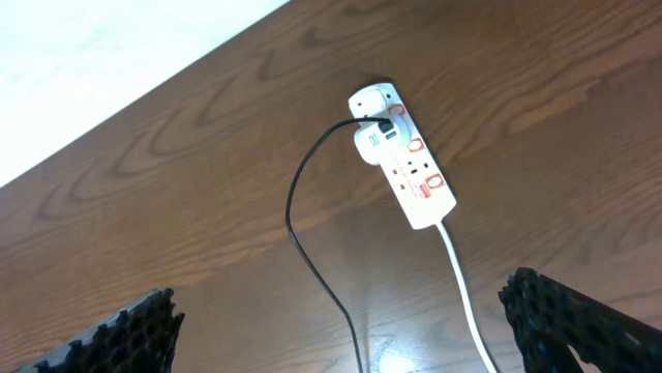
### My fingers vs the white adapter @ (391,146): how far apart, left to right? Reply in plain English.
Seen from the wrist camera, the white adapter @ (391,146) is offset from the fingertips by 7.8 cm right.

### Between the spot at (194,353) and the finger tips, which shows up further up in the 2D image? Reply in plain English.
The finger tips are further up in the 2D image.

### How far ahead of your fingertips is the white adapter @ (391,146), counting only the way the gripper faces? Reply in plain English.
For the fingertips to be even with the white adapter @ (391,146), the arm must advance 33.3 cm.

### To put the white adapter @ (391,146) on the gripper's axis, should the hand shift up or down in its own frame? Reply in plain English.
To aim directly at the white adapter @ (391,146), the end effector must shift, in its own frame, down.

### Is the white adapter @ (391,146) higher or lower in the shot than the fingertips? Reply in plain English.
In the shot, the white adapter @ (391,146) appears higher than the fingertips.

